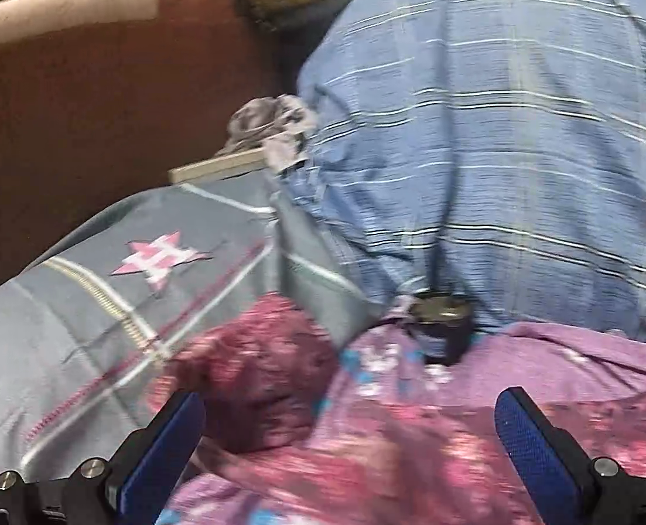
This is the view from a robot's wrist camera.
Checking: how far is the crumpled grey cloth at (265, 119) from my camera right now in cm? Just the number. -> 59.3
Estimate the camera's range to the big blue striped duvet at (573, 151). Answer in cm. Just the number. -> 28.3
Distance to the small dark jar at (441, 324) exceeds distance to the surface at (609, 188) by how much in cm? Just the number. -> 9.9
what is distance between the crumpled grey cloth at (265, 119) and the big blue striped duvet at (573, 151)
Answer in cm. Just the number. -> 48.4
How far apart are the small dark jar at (441, 324) and the surface at (90, 182) in real space, point to point in cm? Just the number. -> 49.4
